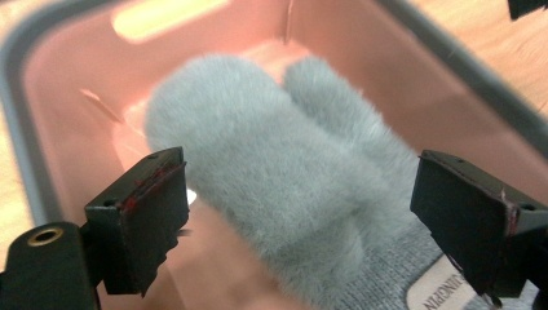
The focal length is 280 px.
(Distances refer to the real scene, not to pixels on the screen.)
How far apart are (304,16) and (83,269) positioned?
0.717ft

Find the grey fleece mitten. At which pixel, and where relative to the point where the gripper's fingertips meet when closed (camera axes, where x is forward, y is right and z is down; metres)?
(278, 187), offset (0.016, -0.008, 0.008)

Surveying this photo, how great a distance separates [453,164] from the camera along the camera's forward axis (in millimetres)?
79

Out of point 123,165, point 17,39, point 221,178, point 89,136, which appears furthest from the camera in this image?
point 123,165

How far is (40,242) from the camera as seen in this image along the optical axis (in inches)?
2.26

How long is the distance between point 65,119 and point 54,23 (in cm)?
5.2

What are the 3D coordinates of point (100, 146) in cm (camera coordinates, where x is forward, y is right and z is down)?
(17.8, -11.1, -0.6)

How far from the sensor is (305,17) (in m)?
0.217

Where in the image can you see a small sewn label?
(445, 295)

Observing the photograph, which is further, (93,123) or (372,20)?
(93,123)

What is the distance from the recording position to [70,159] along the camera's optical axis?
139 millimetres

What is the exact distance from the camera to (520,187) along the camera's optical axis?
13.6 centimetres

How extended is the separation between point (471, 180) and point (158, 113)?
0.467 ft

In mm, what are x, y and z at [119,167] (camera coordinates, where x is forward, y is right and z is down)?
(191, -106, 8)

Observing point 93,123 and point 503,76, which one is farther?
point 503,76

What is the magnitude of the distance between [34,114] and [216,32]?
4.99 inches

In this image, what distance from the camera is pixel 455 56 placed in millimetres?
137

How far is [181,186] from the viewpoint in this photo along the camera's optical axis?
8.7cm

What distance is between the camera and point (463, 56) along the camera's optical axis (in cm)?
13.5
